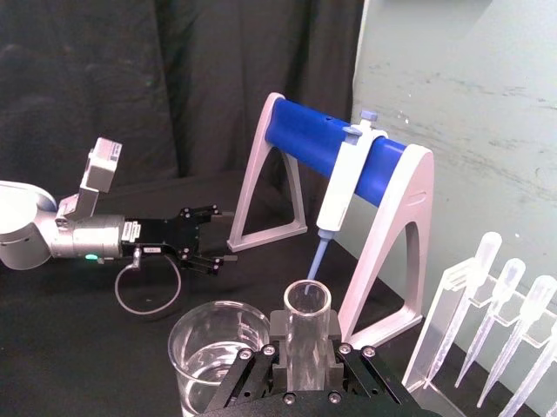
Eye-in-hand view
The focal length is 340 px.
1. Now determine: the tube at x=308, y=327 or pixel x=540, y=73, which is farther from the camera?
pixel x=540, y=73
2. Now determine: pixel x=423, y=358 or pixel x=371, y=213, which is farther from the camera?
pixel x=371, y=213
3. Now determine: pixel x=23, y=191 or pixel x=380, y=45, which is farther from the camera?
pixel x=380, y=45
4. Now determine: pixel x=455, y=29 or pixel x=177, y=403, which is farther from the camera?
pixel x=455, y=29
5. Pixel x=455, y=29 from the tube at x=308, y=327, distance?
76.1 cm
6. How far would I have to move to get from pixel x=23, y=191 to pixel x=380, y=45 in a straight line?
81.1 cm
